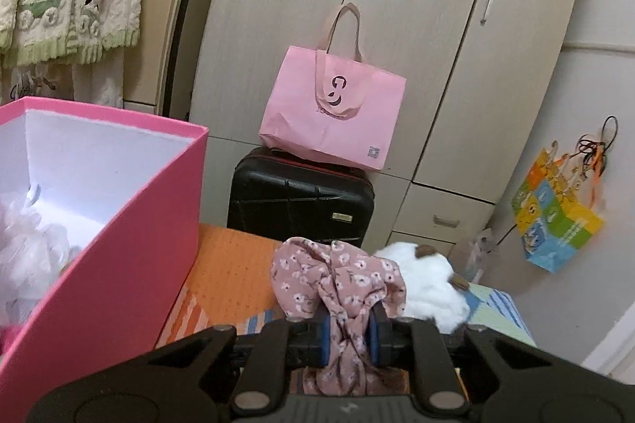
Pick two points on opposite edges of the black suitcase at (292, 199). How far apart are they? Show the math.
True size ≈ 34.7 cm
Edges: (231, 184), (370, 218)
Apparent size = √((370 - 231)² + (218 - 184)²) = 143 px
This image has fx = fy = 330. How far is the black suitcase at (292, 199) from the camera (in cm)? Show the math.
Distance from the camera = focal length · true size / apparent size = 330 · 34.7 / 143 = 80.1 cm
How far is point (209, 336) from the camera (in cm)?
9.0
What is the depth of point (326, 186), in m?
0.783
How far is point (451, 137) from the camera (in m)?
0.958
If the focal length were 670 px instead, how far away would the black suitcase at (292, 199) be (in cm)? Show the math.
Distance from the camera = focal length · true size / apparent size = 670 · 34.7 / 143 = 162.6 cm
